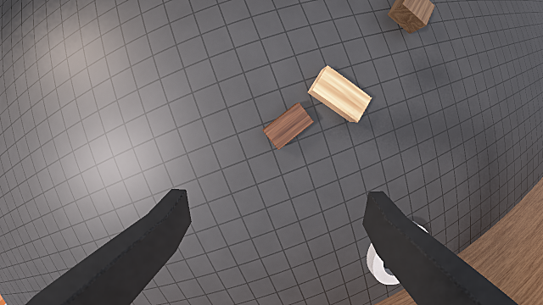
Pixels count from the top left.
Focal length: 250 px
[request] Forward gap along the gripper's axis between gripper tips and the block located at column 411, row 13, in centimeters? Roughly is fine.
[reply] 23 cm
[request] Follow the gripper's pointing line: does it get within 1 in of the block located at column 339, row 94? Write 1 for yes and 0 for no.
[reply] 0
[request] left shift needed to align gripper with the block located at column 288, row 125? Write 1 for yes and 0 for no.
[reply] 0
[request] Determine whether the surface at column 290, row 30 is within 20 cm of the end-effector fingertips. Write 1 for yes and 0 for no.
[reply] 0
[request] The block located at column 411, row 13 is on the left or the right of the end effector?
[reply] Right
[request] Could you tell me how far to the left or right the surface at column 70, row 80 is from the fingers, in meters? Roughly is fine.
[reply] Left 0.32 m
